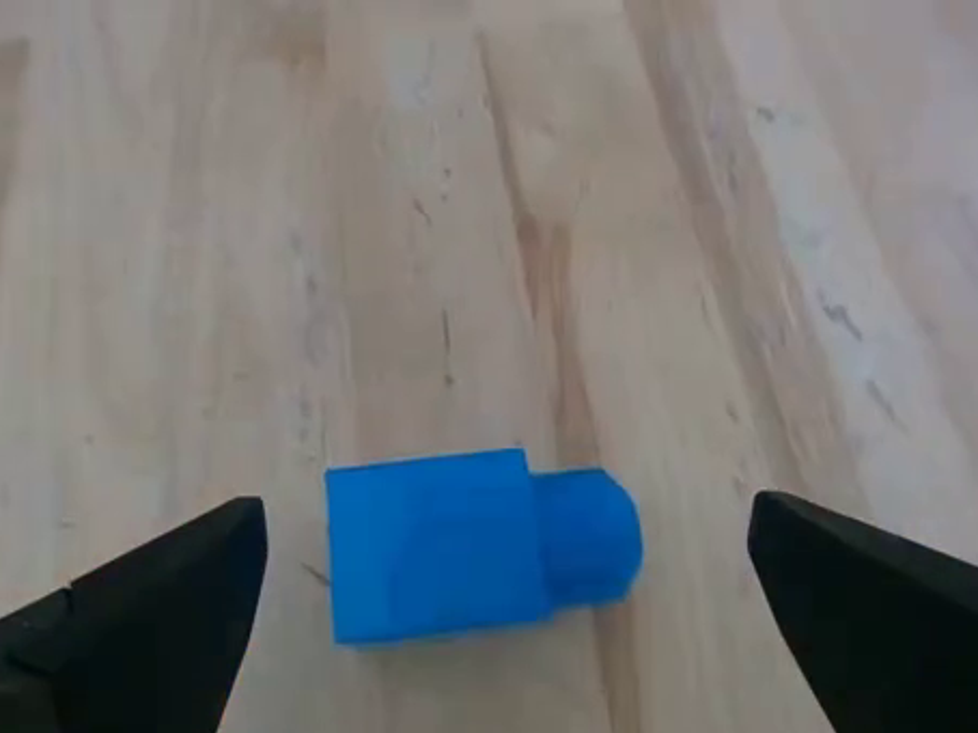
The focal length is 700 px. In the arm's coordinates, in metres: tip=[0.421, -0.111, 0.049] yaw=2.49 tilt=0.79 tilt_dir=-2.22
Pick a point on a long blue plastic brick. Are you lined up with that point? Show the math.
Long blue plastic brick: at (479, 542)
Spot straight below the gripper: (493, 549)
Offset right in the image: about -0.003 m
Offset up in the image: about 0.002 m
Image right, in the arm's axes = (cos(yaw), sin(yaw)) = (cos(2.49), sin(2.49)) = (-0.795, 0.606)
Image up, in the arm's axes = (-sin(yaw), cos(yaw)) = (-0.606, -0.795)
Move = offset right * image right + offset up * image up = -0.003 * (-0.795, 0.606) + 0.002 * (-0.606, -0.795) = (0.001, -0.003) m
Target = tip + move = (0.421, -0.111) + (0.001, -0.003) = (0.422, -0.114) m
Distance to move = sqrt(0.001^2 + (-0.003)^2) = 0.003 m
Lined up (within 0.02 m)? 0.003 < 0.02, so yes
